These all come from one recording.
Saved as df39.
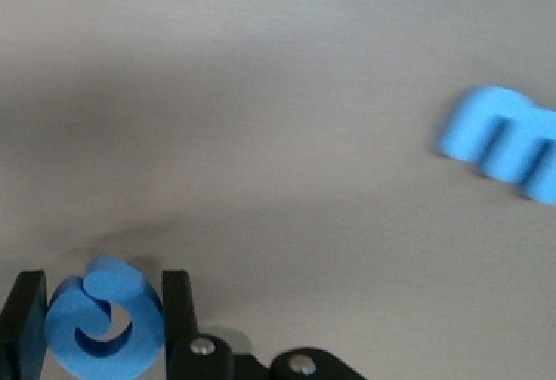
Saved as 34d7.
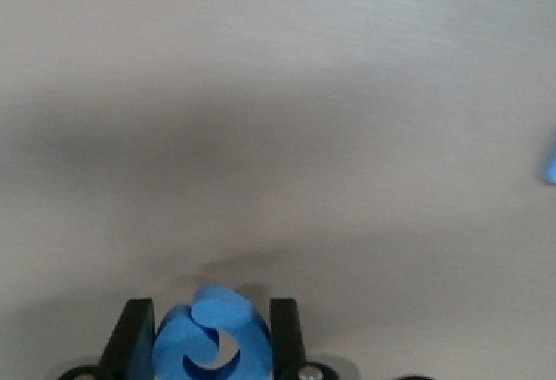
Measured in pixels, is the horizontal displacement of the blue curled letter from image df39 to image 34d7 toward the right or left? right
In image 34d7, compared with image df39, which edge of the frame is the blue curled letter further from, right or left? left
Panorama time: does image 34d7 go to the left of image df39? yes
